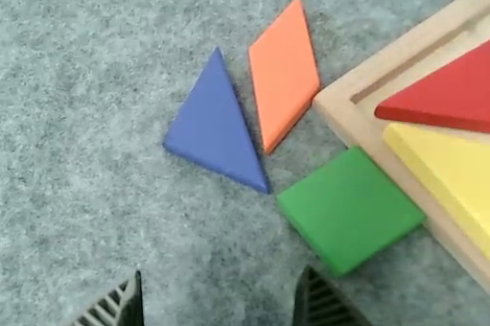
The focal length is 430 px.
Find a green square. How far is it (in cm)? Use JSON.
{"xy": [348, 209], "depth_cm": 15.1}
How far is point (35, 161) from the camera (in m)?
0.194
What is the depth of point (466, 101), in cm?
15.6
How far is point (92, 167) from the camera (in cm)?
18.8
